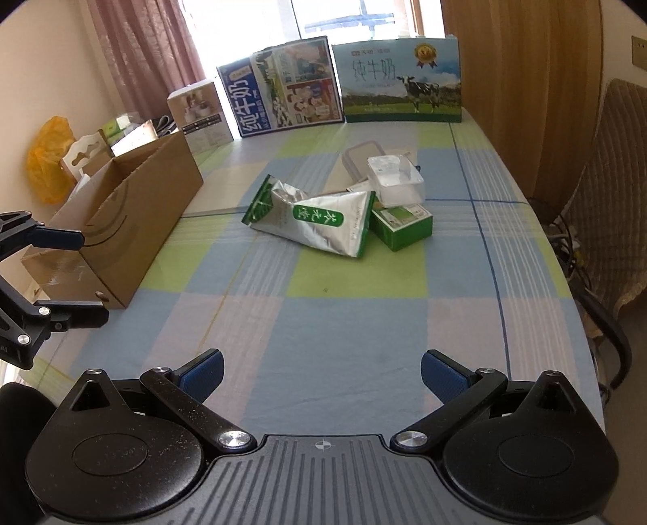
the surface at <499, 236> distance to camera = 12.5 inches
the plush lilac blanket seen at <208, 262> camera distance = no plush lilac blanket in view
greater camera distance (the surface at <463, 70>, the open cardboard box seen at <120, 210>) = the surface at <463, 70>
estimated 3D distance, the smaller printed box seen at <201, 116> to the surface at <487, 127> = 30.4 inches
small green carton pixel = <400, 226>
